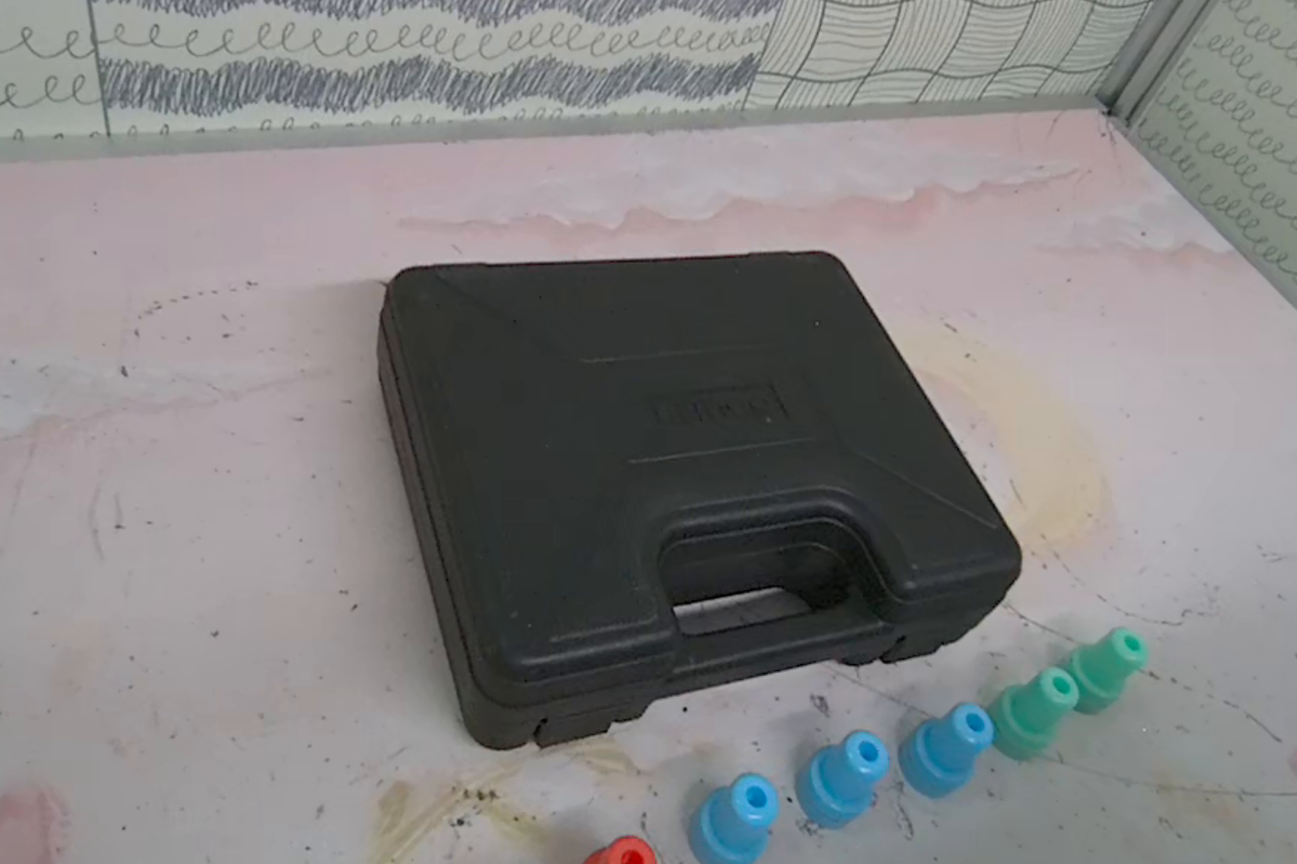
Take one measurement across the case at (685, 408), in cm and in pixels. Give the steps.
Real size ≈ 18.2 cm
Opposite edges: (649, 259), (750, 676)
Size in the image = √((750 - 649)² + (676 - 259)²) = 429 px
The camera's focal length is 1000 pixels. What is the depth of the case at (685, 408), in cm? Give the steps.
Depth = focal length · real size / size in the image = 1000 · 18.2 / 429 = 42.4 cm
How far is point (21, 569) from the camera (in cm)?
36.5
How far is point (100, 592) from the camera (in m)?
0.367
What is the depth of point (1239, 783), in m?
0.448
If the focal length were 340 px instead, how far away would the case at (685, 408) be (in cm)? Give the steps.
Depth = focal length · real size / size in the image = 340 · 18.2 / 429 = 14.4 cm
